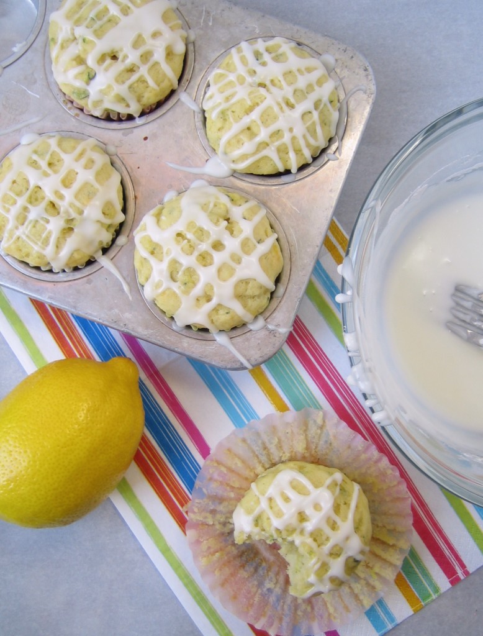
Tell me the distance from the viewpoint to the muffin with white icing drizzle at 208,258. Roughly is fine. Answer in a sentence. Answer: The distance from the camera to the muffin with white icing drizzle at 208,258 is 376 millimeters.
Could you tell me the width of the muffin with white icing drizzle at 208,258? Roughly is fine. Answer in a sentence. Answer: A gripper closing on the muffin with white icing drizzle at 208,258 needs an opening of about 66 millimeters.
